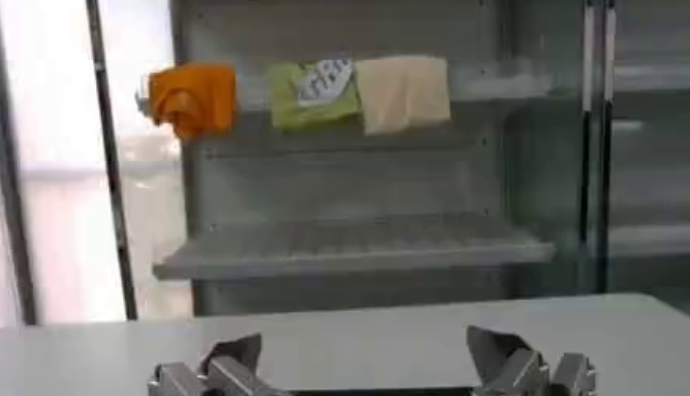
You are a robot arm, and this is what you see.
If I drew a straight line from the spot at pixel column 684, row 294 to the spot at pixel column 267, row 209, how long would it be, in feet? Digits only. Answer: 4.0
If I drew a straight line from the spot at pixel column 510, row 330 to the spot at pixel column 572, row 287, how long would it be, in feet? Digits only. Answer: 2.1
If I drew a straight line from the spot at pixel column 532, row 40 to the spot at pixel column 280, row 381, how long would it be, in feet? Digits only. Answer: 3.7
Give me the range from the camera to the spot at pixel column 280, row 381. Measure in feet. Digits only. Answer: 1.5
What's the distance to the spot at pixel column 510, row 330 from the camera position, in feet? Digits only. Answer: 1.8
Checking: how far is the spot at pixel column 532, row 40 from my camera right now, in feet? Digits only. Answer: 4.2
